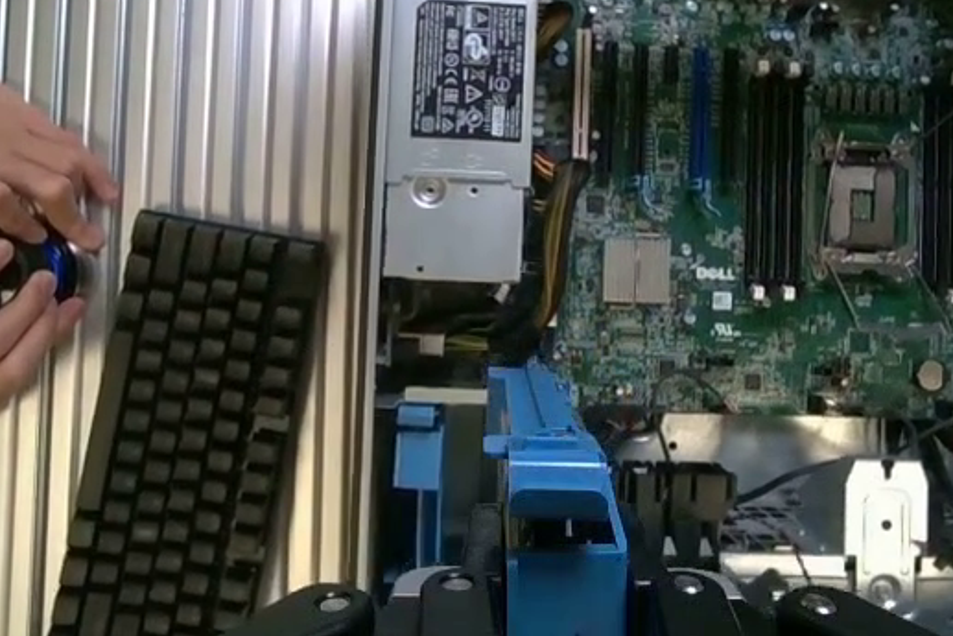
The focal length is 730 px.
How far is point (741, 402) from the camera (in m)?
0.479
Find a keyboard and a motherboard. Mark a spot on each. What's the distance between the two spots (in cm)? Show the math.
Keyboard: at (200, 399), depth ≈ 44.7 cm
Motherboard: at (782, 211), depth ≈ 48.6 cm
Offset in the image plane ≈ 39.4 cm
Depth offset = 48.6 − 44.7 = 3.9 cm
Distance = √(offset in the image plane² + depth offset²) = √(39.4² + 3.9²) = 39.6 cm
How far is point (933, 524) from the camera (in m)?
0.424
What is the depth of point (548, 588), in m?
0.104
